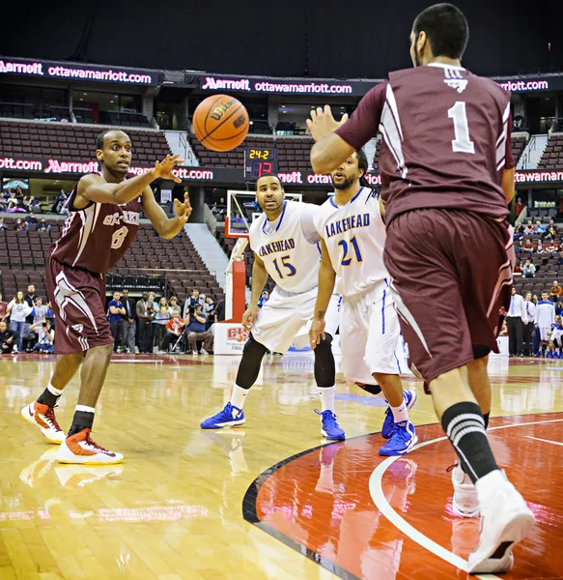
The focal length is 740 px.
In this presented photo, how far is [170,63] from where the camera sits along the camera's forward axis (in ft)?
121

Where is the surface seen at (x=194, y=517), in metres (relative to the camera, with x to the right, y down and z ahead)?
(-0.36, 0.95, 3.09)

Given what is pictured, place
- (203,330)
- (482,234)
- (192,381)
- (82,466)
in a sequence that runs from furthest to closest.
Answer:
(203,330)
(192,381)
(82,466)
(482,234)

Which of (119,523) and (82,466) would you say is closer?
(119,523)

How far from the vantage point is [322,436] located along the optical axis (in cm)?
539

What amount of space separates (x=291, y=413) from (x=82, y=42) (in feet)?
109

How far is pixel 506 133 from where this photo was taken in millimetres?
2834

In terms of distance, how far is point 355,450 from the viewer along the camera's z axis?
481cm

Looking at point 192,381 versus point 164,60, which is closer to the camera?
point 192,381

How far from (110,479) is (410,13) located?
37393 millimetres

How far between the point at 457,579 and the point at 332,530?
684mm

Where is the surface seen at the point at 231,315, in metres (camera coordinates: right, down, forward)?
(-1.24, 0.63, 18.14)

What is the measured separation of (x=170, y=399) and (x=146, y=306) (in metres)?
11.1

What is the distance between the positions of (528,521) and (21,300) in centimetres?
1662

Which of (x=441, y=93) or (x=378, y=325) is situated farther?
(x=378, y=325)

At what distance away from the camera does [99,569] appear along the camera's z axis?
7.90 feet

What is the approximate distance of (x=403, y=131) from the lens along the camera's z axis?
108 inches

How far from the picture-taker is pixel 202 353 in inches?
697

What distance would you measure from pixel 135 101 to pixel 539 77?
19799 mm

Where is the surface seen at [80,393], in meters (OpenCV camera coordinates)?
(-1.25, 0.64, 4.57)

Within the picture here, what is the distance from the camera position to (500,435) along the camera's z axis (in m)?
5.46

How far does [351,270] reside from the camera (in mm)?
5000

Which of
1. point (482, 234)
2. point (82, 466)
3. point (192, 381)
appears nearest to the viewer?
point (482, 234)
